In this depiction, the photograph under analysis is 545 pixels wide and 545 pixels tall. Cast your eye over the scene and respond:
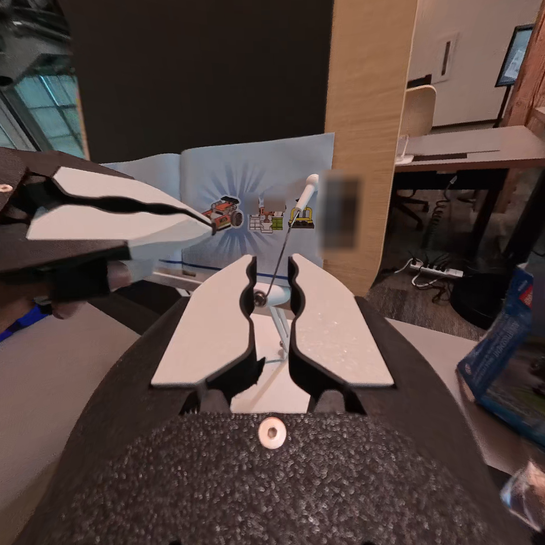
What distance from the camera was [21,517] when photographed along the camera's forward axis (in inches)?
8.90

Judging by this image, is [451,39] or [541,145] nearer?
[541,145]

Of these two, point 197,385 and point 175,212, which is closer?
point 197,385

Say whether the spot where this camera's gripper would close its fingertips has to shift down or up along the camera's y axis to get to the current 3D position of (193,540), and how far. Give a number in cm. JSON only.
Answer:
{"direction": "down", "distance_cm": 5.1}

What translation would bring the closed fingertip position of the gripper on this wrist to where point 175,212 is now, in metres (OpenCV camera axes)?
(-0.066, -0.032, 0.010)

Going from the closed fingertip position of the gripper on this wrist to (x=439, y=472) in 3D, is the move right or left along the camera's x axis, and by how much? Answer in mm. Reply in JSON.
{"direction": "right", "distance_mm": 32}

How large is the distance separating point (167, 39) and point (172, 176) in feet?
0.336

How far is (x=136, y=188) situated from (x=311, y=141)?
117mm

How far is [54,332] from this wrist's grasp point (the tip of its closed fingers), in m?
0.554

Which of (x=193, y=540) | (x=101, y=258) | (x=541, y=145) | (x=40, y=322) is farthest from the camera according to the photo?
(x=541, y=145)

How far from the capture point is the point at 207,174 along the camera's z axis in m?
0.184

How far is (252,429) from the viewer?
0.050 metres

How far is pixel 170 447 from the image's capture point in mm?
47

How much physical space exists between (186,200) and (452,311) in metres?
1.433

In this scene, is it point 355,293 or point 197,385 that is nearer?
point 197,385

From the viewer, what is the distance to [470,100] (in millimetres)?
4589

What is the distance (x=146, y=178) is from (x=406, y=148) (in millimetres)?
1557

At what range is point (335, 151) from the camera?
142 millimetres

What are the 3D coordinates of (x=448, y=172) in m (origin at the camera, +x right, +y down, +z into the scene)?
(0.849, -0.482, 1.104)

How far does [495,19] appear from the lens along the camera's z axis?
3935 mm

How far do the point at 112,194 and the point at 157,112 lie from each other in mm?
110

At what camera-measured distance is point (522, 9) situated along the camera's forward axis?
3.746 metres

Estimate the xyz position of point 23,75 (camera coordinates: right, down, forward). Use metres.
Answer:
(-4.584, -3.628, 4.208)

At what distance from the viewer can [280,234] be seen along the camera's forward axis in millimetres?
167

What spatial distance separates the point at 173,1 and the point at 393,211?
7.782 ft

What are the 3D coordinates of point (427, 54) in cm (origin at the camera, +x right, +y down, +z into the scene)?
(308.9, -435.2, 456.2)

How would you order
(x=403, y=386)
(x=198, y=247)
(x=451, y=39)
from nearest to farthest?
1. (x=403, y=386)
2. (x=198, y=247)
3. (x=451, y=39)
